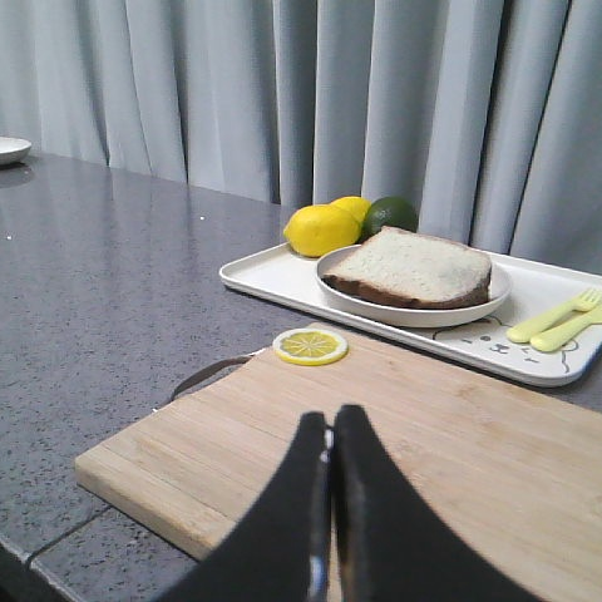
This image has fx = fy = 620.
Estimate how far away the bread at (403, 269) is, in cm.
59.9
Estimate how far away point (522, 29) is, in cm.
70.9
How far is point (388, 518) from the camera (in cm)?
7.6
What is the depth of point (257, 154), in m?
1.018
